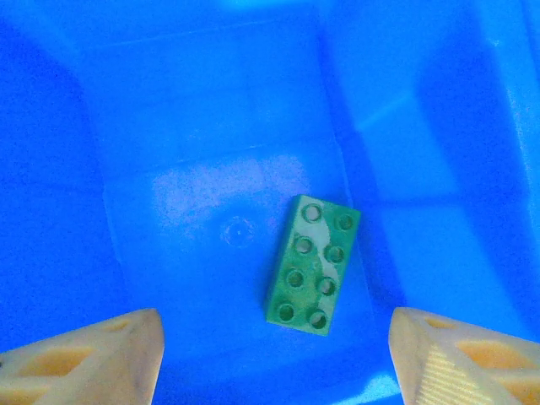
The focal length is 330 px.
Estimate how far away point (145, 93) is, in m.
0.171
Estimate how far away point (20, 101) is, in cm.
11.3
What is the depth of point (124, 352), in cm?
7.3
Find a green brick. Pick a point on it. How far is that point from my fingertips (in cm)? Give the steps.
Where the fingertips would meet: pixel (276, 325), depth ≈ 9.4 cm
Green brick: pixel (321, 229), depth ≈ 15.9 cm
Ahead = object depth - fingertip depth = 15.9 - 9.4 = 6.5 cm
Right of the fingertips ≈ 2.3 cm
Down from the fingertips ≈ -2.2 cm
Straight-line distance = √(ahead² + right² + down²) = √(6.5² + 2.3² + (-2.2)²) = 7.2 cm
